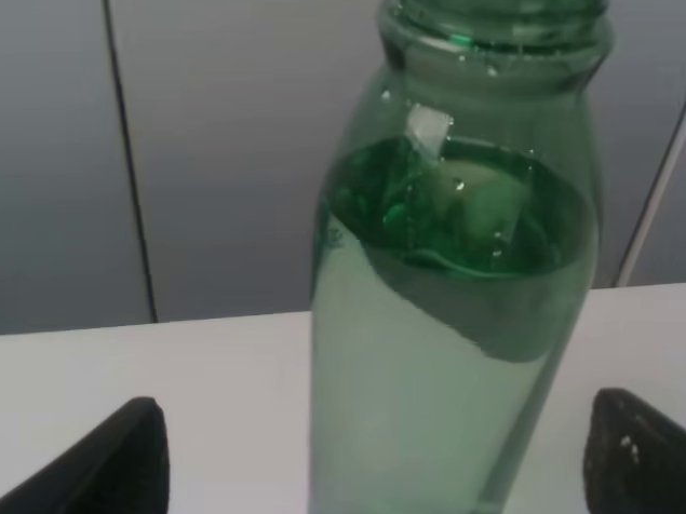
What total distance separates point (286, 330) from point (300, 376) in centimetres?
3.2

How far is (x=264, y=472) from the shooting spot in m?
0.28

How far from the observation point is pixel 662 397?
326 millimetres

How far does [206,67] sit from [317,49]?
69mm

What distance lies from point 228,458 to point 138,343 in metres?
0.08

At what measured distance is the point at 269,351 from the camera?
1.082 ft

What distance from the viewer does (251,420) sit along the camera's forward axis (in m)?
0.29

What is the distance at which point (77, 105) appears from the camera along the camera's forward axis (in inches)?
15.97

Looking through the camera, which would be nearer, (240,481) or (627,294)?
(240,481)

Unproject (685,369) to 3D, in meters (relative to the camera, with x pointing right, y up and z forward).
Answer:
(0.176, -0.058, 0.342)

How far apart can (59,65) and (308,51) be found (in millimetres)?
147

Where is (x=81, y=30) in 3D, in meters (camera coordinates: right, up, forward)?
(-0.150, 0.130, 0.379)

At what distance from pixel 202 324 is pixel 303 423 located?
0.266 feet

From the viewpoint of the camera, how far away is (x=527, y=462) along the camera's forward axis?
0.947 ft

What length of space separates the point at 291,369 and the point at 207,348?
4.4cm

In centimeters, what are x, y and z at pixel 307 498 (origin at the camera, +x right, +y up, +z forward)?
(-1.5, -9.8, 27.0)

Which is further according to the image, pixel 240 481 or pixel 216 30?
pixel 216 30

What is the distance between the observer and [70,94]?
40.1cm

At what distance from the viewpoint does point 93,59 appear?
391 millimetres

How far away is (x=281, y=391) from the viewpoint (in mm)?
310
